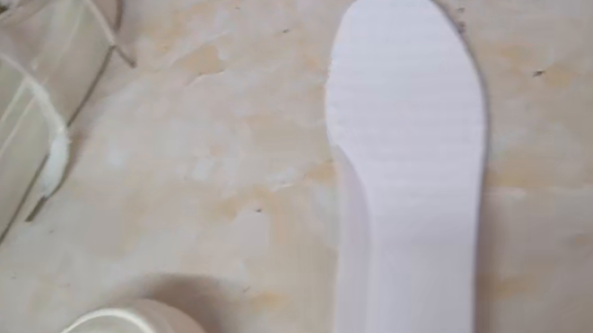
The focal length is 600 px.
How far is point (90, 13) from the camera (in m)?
0.41
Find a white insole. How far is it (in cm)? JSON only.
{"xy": [403, 100], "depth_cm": 32.4}
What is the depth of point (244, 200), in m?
0.34
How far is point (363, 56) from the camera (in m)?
0.34
